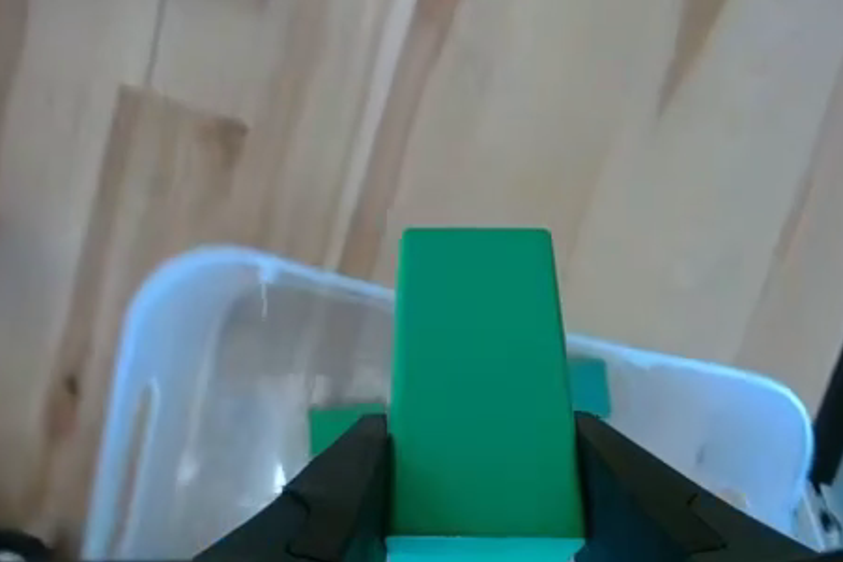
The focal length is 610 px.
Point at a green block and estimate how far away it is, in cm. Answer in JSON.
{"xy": [481, 421], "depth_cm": 9.7}
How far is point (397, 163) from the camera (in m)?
0.226
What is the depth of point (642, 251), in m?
0.251
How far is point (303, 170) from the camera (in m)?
0.221
